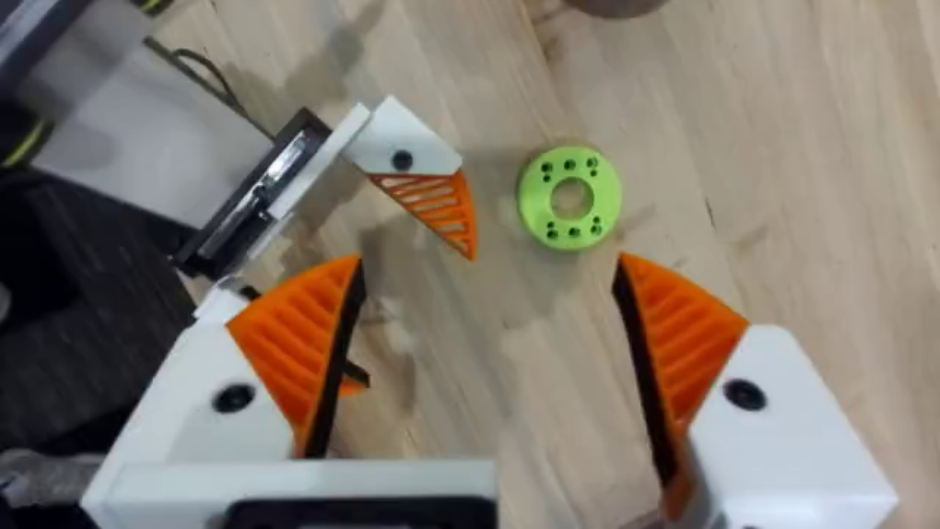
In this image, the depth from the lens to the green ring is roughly 0.449 metres.
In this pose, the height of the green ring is 0.020 metres.
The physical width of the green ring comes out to 0.087 metres.
